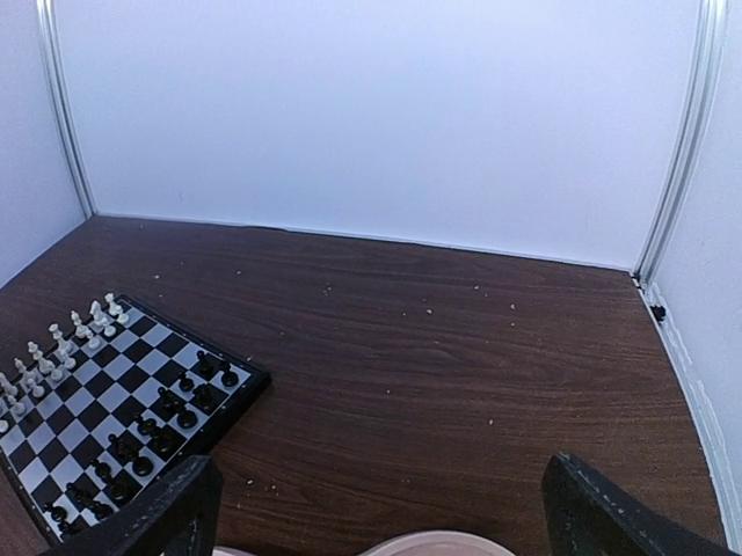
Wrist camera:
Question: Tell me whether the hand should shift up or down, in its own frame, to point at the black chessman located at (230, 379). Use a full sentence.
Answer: To aim directly at the black chessman located at (230, 379), the end effector must shift, in its own frame, down.

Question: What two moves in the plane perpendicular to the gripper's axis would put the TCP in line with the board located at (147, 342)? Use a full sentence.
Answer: The in-plane displacement from the gripper axis to the board located at (147, 342) amounts to 0.274 m left and 0.149 m down.

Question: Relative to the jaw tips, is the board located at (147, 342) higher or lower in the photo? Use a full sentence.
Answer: In the photo, the board located at (147, 342) appears higher than the jaw tips.

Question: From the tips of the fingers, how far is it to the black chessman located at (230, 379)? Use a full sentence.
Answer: The black chessman located at (230, 379) sits 0.313 m from the gripper's fingertips.

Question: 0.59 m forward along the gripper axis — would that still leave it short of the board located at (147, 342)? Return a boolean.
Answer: false

